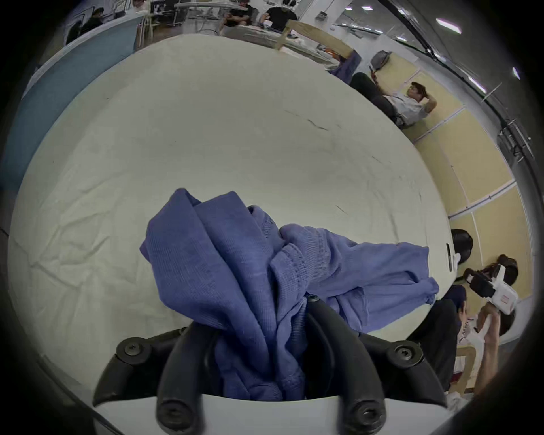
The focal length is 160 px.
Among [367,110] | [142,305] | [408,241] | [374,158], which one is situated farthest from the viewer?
[367,110]

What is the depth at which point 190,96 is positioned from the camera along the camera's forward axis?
0.198 metres

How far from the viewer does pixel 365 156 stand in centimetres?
33.4

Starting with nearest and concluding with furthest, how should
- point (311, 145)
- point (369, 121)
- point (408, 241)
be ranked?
point (311, 145)
point (408, 241)
point (369, 121)

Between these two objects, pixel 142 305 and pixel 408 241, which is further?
pixel 408 241

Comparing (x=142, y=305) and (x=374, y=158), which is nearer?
(x=142, y=305)

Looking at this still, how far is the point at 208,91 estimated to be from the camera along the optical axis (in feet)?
0.708

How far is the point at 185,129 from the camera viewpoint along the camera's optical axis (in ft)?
0.574

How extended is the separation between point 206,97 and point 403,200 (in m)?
0.533

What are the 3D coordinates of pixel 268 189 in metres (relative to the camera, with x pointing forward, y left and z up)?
(0.192, 0.004, 0.036)

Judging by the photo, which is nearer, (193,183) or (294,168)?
(193,183)

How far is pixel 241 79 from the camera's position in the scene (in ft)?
0.874

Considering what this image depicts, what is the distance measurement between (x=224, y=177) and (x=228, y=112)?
0.126 metres

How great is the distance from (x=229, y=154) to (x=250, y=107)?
124 mm

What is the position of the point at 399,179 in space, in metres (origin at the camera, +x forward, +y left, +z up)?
(0.398, -0.402, 0.124)

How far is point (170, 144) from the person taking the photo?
16.1cm

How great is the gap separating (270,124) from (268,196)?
0.137 metres

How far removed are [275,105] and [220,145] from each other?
16.8 cm

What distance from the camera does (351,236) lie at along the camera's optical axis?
222 millimetres

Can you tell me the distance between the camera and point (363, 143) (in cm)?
36.3

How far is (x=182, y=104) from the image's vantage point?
0.186m

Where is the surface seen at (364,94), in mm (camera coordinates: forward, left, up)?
(1098, -900, 1218)

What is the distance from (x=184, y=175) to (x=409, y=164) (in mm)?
860
